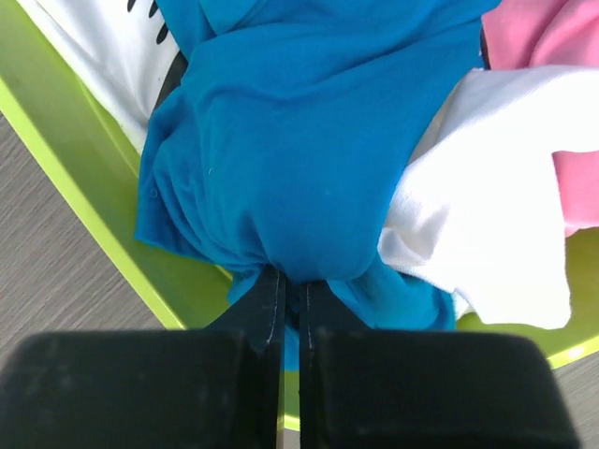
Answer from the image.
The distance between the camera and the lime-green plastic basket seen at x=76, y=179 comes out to 5.9 inches.
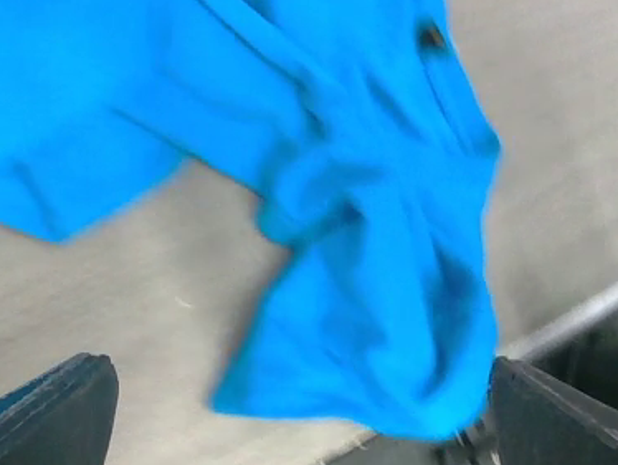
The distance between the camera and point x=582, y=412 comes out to 4.2 inches.
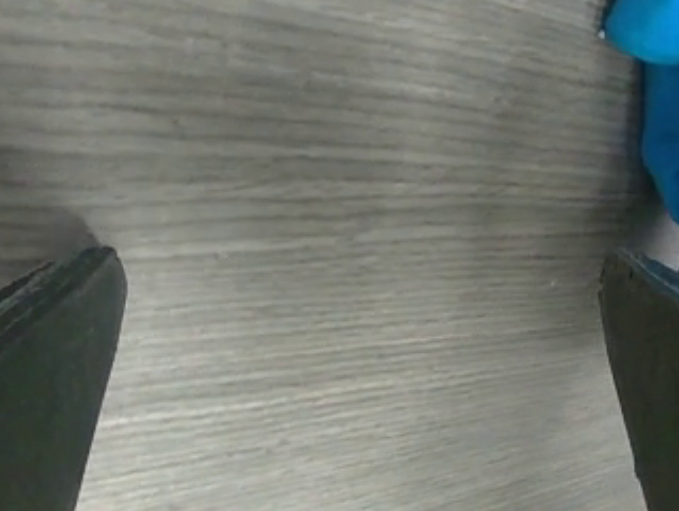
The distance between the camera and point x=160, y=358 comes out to 6.8 inches.
